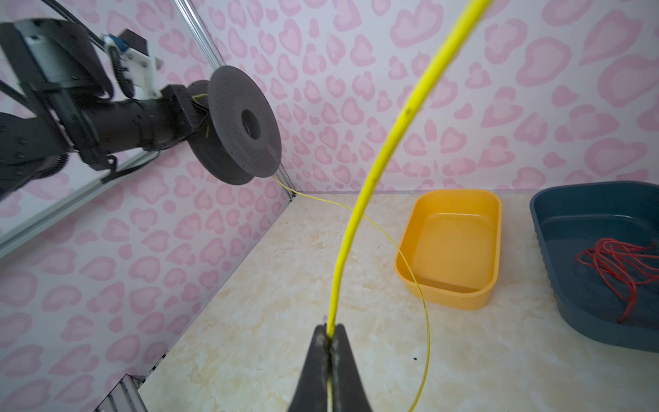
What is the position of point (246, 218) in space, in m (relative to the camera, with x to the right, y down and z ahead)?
(-0.306, 0.039, 0.874)

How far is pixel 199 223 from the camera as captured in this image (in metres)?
0.75

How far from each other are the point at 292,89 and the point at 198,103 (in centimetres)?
38.7

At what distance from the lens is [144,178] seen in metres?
0.63

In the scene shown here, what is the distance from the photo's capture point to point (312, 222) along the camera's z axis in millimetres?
765

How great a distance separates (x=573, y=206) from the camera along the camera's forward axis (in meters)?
0.41

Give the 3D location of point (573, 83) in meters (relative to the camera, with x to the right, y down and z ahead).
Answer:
(0.423, -0.200, 0.396)

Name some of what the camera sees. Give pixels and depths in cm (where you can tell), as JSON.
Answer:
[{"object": "grey perforated plastic spool", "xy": [246, 125], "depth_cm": 45.7}, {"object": "long thin yellow wire", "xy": [389, 142]}]

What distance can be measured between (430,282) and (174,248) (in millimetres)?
705

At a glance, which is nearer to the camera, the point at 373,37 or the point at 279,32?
the point at 373,37

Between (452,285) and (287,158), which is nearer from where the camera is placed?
(452,285)

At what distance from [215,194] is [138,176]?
209 millimetres

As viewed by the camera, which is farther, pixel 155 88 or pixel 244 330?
pixel 244 330

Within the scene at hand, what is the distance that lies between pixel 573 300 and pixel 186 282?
0.89 metres

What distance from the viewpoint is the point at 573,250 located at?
38.7cm

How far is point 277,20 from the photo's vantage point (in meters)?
0.59

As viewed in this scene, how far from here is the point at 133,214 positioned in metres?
0.62

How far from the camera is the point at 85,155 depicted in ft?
0.86
